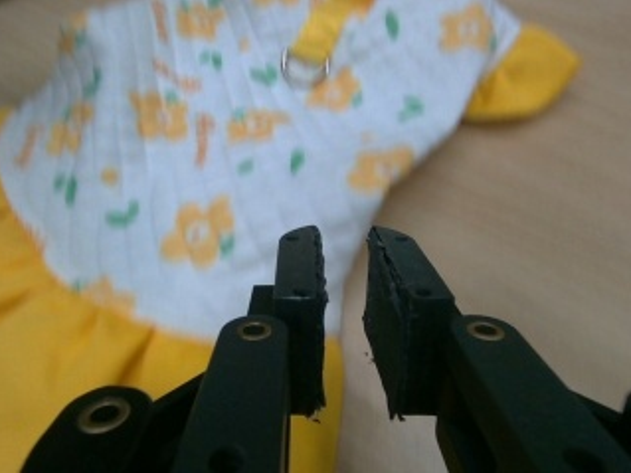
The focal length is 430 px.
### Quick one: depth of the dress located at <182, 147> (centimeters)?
18.9

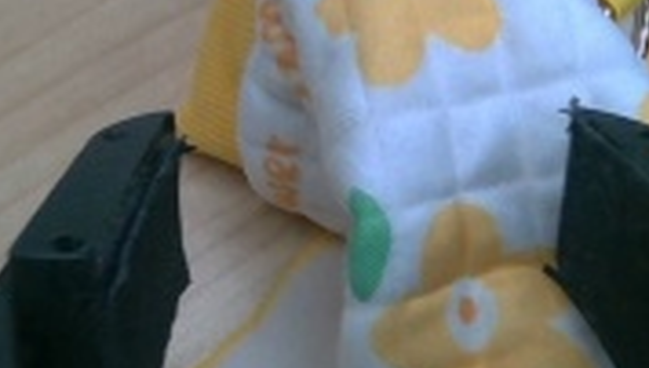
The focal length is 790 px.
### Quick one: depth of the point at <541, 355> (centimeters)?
9.3

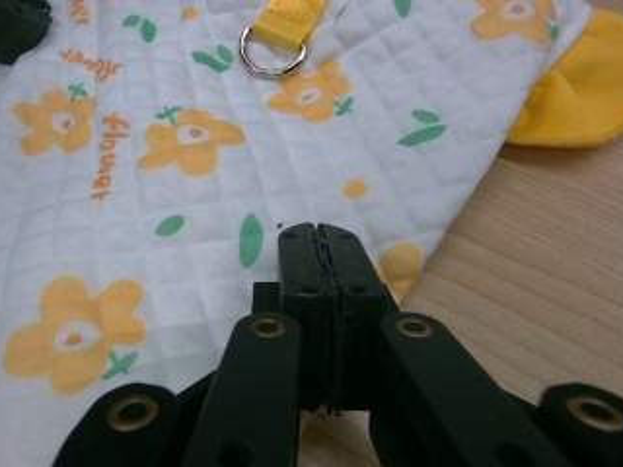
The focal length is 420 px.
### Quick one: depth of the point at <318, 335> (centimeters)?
7.3

